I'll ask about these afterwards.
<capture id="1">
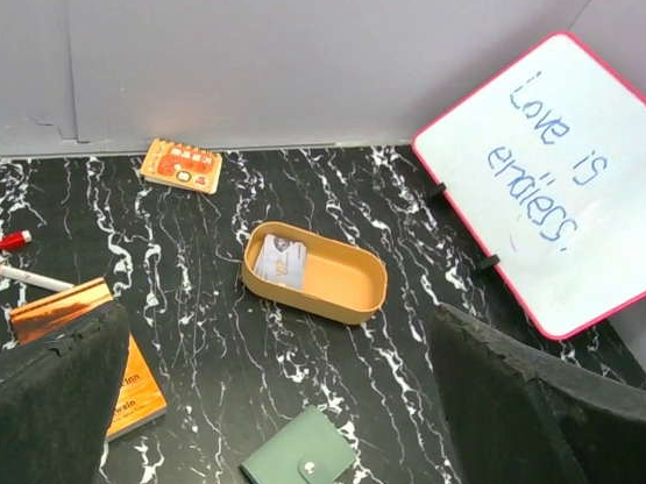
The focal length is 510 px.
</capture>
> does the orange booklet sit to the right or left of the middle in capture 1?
left
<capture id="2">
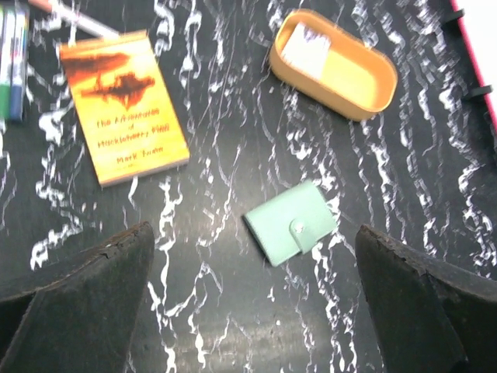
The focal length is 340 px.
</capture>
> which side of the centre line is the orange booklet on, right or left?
left
